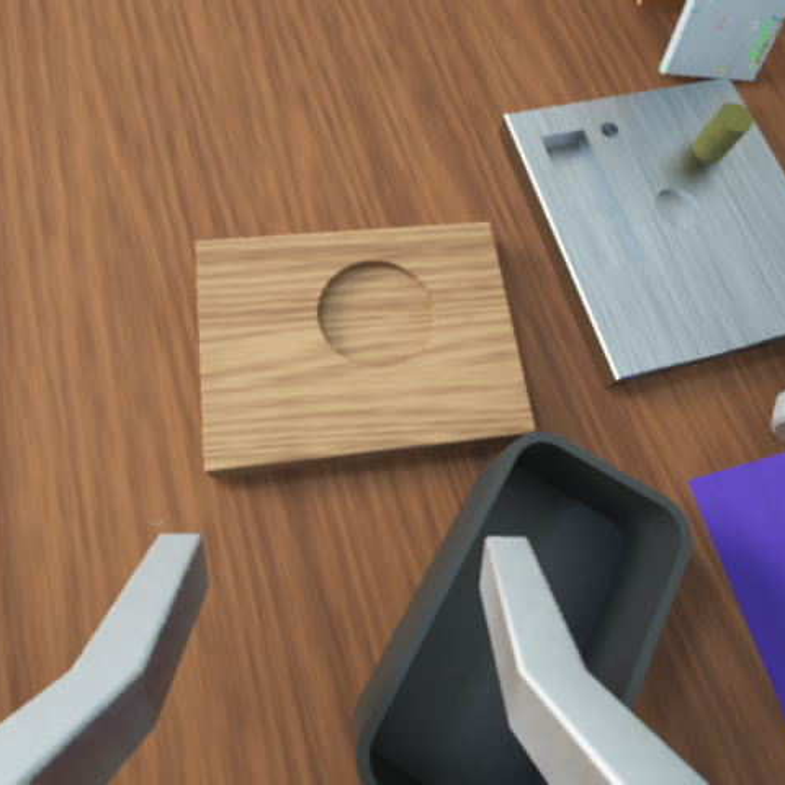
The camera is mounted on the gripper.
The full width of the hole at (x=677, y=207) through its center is 0.8 inches.
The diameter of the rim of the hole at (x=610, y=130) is 0.3 inches.
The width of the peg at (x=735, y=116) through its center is 0.6 inches.
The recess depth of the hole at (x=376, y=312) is 0.2 inches.
